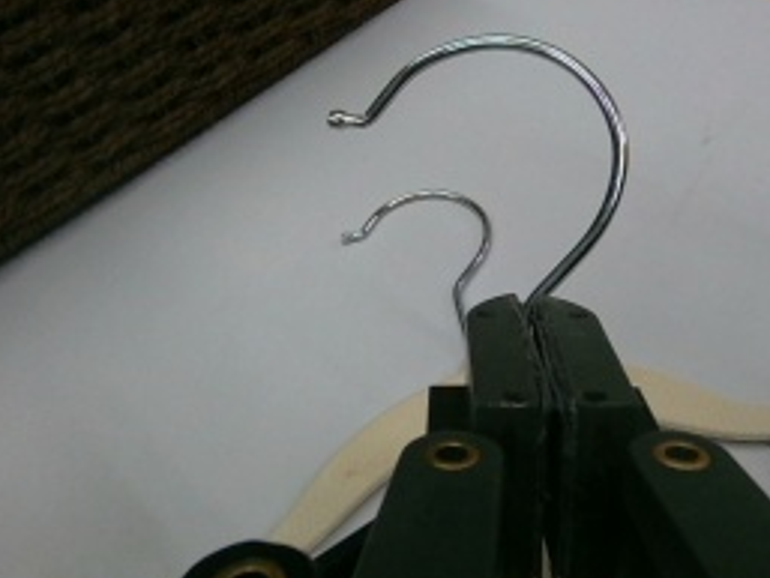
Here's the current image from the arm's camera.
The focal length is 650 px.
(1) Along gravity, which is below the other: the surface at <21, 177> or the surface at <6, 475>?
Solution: It's the surface at <6, 475>.
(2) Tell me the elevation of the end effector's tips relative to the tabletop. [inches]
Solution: The drop is 2.8 inches.
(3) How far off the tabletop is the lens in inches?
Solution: It's 6.6 inches up.
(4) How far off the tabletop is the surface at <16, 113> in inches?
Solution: It's 1.9 inches up.
